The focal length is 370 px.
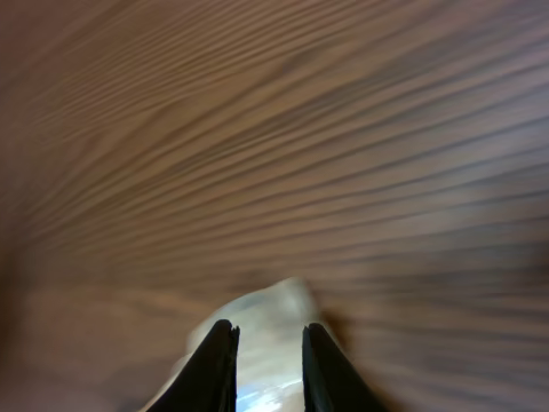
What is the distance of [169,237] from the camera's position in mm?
237

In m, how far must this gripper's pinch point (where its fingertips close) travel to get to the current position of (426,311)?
0.081

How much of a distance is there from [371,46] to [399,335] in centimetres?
12.5

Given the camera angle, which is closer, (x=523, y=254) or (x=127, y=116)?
(x=523, y=254)

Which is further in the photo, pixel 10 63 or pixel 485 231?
pixel 10 63

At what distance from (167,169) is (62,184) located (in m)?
0.135

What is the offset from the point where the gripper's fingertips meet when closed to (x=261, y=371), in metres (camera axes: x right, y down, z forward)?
(-0.007, 0.047, 0.088)

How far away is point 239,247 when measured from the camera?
0.668 ft

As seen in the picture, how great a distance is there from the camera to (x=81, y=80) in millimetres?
297

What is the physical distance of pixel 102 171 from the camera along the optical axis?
0.280 metres

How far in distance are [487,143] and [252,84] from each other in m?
0.119

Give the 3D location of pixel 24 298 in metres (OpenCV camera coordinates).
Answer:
(-0.238, 0.088, 0.354)

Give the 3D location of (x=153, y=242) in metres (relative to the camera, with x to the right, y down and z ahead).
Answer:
(-0.079, 0.024, 0.245)

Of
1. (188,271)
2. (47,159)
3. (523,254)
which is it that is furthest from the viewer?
(47,159)

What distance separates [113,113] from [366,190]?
0.662ft

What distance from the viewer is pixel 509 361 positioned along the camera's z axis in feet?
0.434

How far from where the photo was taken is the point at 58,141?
318 mm

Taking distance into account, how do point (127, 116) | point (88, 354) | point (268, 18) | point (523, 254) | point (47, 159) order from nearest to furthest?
point (523, 254) < point (268, 18) < point (127, 116) < point (88, 354) < point (47, 159)

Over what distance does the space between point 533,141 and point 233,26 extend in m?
0.159

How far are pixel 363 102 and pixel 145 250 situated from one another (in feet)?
0.558

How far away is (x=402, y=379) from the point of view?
154 millimetres

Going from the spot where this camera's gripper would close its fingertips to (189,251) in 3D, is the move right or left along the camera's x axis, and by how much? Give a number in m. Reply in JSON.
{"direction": "left", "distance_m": 0.053}

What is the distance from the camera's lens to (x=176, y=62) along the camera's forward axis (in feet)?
0.766

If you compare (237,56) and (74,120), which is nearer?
(237,56)

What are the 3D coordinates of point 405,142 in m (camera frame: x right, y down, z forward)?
(0.055, -0.026, 0.153)

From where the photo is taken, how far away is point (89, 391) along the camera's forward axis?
290 mm

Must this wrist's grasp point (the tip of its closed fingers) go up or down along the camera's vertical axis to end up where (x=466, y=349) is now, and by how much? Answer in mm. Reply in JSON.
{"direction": "down", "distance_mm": 21}
